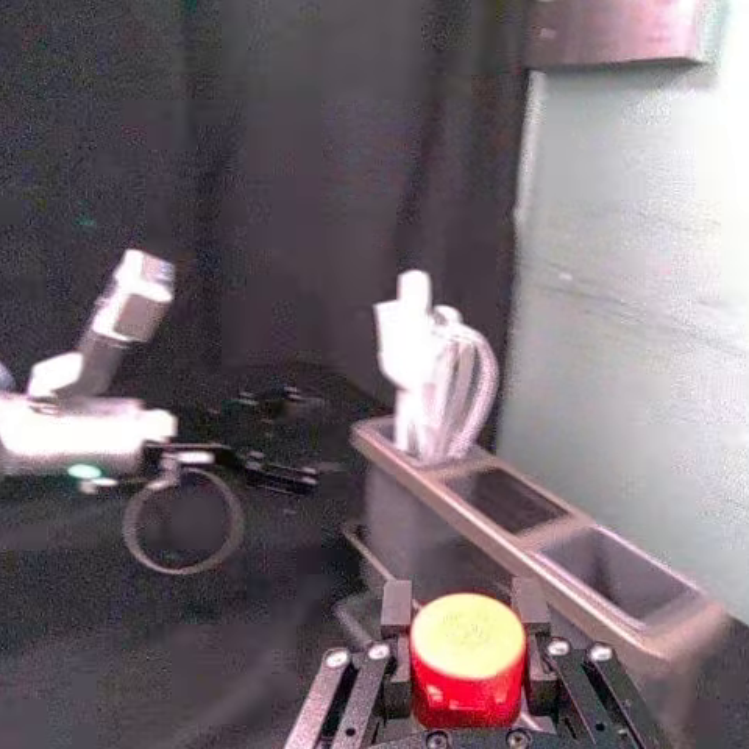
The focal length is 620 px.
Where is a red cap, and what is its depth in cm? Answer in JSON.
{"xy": [467, 657], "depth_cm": 12.4}
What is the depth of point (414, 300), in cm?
38.7
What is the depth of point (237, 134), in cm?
79.4
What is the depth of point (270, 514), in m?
0.574
